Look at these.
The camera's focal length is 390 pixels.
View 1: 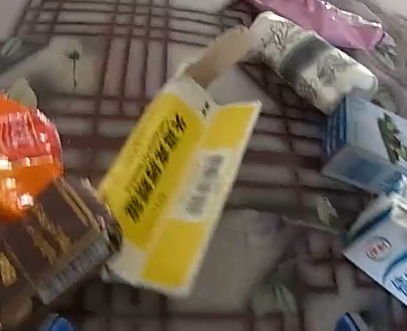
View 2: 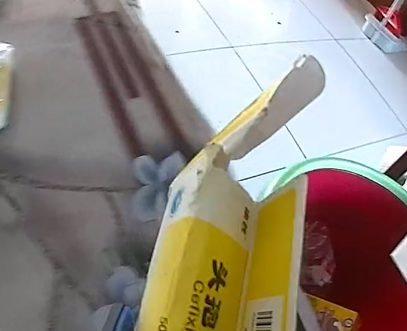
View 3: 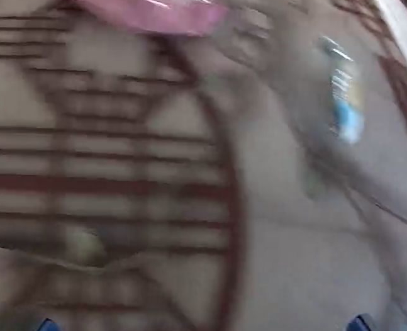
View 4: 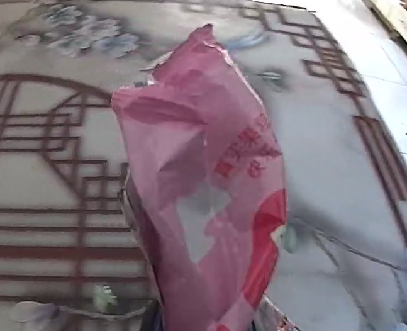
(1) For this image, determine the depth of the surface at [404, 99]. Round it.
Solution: Approximately 1.98 m
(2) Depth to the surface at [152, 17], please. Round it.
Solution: Approximately 0.51 m
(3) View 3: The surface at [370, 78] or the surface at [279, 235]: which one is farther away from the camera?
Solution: The surface at [370, 78]
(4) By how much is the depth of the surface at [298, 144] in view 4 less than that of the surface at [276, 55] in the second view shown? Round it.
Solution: 1.20 m
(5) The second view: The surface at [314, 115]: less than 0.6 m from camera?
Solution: No
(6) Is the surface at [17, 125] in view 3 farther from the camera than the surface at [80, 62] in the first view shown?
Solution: No
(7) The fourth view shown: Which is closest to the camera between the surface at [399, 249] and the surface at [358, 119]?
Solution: The surface at [399, 249]
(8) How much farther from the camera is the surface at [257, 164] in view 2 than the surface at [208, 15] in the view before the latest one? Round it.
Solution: 0.98 m
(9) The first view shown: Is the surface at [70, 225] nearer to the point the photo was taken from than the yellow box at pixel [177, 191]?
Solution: Yes
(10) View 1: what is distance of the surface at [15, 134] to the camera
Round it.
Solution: Approximately 0.19 m
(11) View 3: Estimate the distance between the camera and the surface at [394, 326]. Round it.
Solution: Approximately 0.22 m
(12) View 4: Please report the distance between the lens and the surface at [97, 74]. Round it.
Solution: Approximately 0.41 m
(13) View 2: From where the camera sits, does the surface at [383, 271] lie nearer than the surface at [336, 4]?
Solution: Yes
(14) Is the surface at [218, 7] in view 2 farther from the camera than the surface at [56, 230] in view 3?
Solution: Yes
